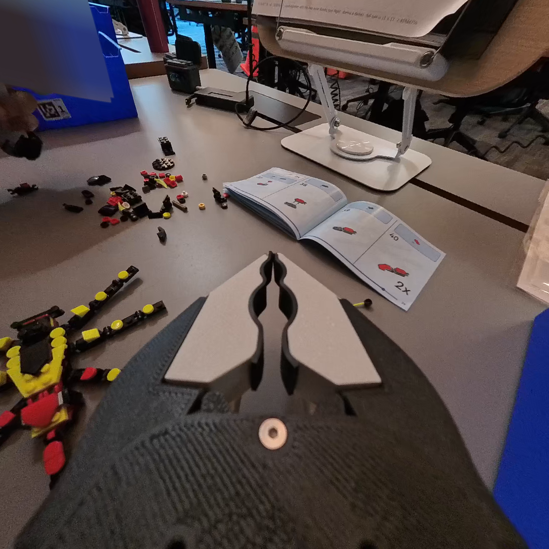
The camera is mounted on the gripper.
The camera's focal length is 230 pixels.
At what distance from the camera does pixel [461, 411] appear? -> Pixel [461, 411] sits about 157 mm away.
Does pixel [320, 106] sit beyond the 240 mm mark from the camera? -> Yes.
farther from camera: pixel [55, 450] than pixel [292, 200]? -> No.
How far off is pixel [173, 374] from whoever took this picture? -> It's roughly 66 mm from the lens.
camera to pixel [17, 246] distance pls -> Maybe 239 mm.
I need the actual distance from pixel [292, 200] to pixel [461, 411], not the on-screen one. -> My estimate is 242 mm.
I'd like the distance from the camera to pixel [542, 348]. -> About 166 mm from the camera.
